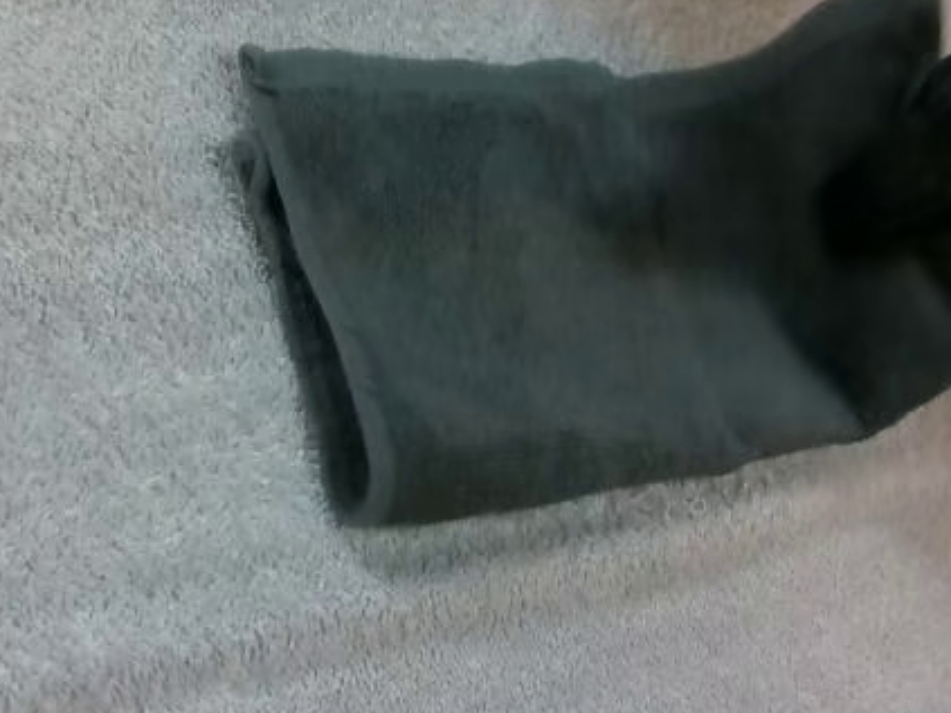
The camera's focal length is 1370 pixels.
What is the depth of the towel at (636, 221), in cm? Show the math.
Actual size ≈ 13.7 cm
Edge pixels: (613, 74), (677, 478)
Apparent size = √((677 - 613)² + (478 - 74)²) = 409 px
Distance = focal length × actual size / apparent size = 1370 × 13.7 / 409 = 45.9 cm
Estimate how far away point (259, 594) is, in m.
0.361
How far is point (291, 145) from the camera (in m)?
0.380
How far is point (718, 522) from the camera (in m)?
0.468
